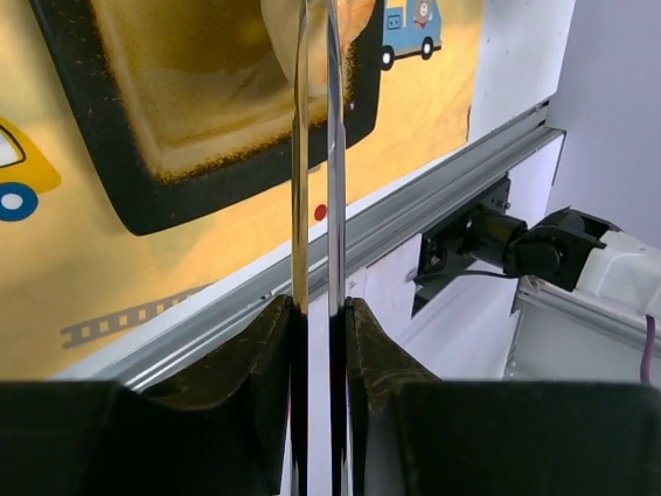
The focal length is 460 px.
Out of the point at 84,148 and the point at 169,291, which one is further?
the point at 169,291

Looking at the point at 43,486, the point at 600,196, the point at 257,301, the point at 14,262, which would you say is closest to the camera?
the point at 43,486

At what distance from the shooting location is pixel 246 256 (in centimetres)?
31.9

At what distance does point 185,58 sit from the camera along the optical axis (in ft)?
0.751

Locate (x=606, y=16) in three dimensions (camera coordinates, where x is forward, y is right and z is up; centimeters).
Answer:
(60.9, 37.1, 31.1)

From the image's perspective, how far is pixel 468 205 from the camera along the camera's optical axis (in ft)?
1.793

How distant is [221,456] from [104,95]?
177 mm

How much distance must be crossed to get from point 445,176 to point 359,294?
6.50 inches

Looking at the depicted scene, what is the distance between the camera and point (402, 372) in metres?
0.084

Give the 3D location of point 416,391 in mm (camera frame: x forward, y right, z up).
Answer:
(39, 7, -12)

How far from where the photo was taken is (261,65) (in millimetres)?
264

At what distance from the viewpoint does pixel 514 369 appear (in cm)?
100.1

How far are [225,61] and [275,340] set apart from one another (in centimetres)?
18.9

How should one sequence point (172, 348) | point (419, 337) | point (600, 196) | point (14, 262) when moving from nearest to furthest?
point (14, 262) → point (172, 348) → point (419, 337) → point (600, 196)

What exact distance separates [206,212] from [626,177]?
2.232 ft

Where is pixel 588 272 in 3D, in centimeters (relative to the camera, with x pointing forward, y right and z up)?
(45.6, 26.0, -2.5)

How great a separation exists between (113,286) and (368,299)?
0.852ft

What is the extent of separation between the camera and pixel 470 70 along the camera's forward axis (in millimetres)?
451

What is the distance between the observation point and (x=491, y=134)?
0.546 m

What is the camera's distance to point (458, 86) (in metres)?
0.445

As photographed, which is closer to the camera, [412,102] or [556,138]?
[412,102]

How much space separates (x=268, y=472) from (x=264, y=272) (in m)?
0.237
